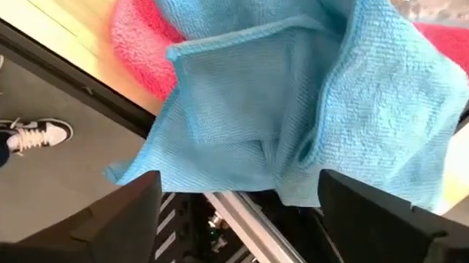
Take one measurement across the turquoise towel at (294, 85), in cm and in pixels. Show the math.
Physical span: about 16.1 cm
Endpoints: (175, 72), (465, 104)
Span in pixels = sqrt((465 - 175)^2 + (104 - 72)^2) = 292 px
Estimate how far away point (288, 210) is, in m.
0.249
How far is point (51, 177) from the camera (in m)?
1.184
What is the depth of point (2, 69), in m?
1.006
